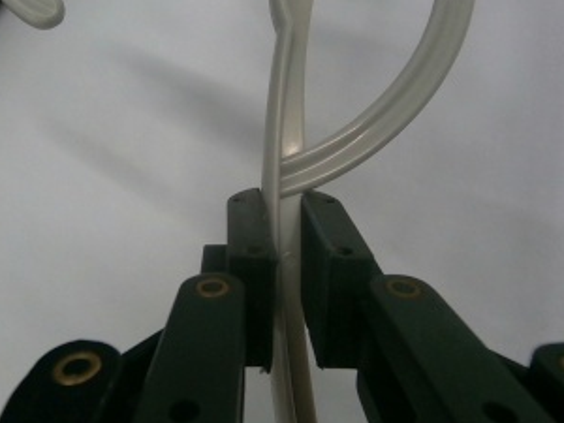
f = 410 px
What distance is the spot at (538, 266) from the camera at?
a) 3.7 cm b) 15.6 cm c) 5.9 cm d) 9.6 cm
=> b
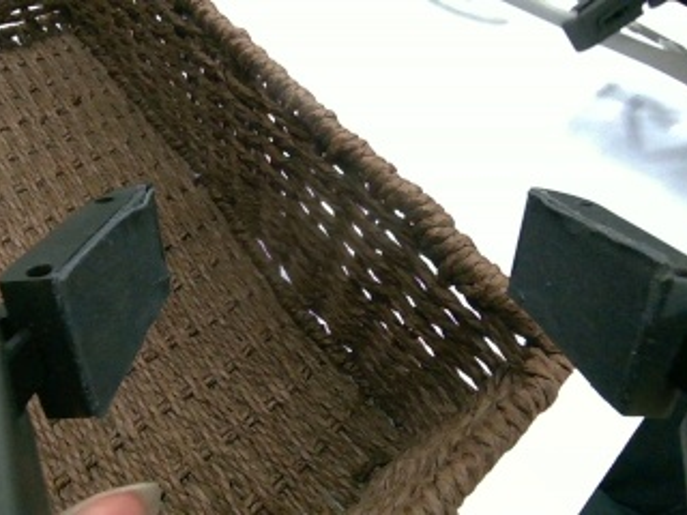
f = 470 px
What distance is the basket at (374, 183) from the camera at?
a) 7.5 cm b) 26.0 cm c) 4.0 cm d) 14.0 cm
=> d
